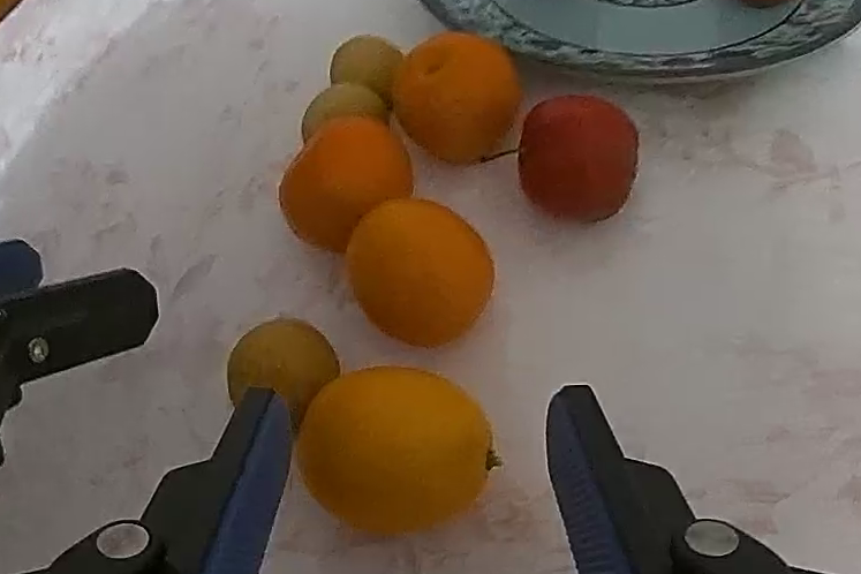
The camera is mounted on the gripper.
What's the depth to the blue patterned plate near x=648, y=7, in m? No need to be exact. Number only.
0.22
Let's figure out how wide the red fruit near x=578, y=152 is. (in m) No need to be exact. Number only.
0.03
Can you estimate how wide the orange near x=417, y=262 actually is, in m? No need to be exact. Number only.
0.03
